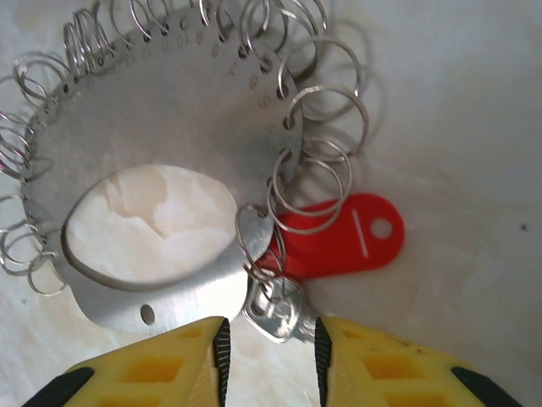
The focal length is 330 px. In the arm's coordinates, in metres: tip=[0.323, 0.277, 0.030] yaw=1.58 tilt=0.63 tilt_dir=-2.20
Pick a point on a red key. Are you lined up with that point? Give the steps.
Red key: at (364, 239)
Going straight down, the gripper lands at: (301, 309)
Gap right in the picture ≈ 0.020 m
Gap up in the picture ≈ 0.026 m
Picture right, in the arm's axes = (cos(yaw), sin(yaw)) = (cos(1.58), sin(1.58)) = (-0.009, 1.000)
Picture up, in the arm's axes = (-sin(yaw), cos(yaw)) = (-1.000, -0.009)
Move = gap right × picture right + gap up × picture up = 0.020 × (-0.009, 1.000) + 0.026 × (-1.000, -0.009) = (-0.026, 0.020) m
Goal = tip + move = (0.323, 0.277) + (-0.026, 0.020) = (0.297, 0.297) m
Length of the move = √((-0.026)² + 0.020²) = 0.033 m
Lined up (within 0.02 m)? 0.033 ≥ 0.02, so no
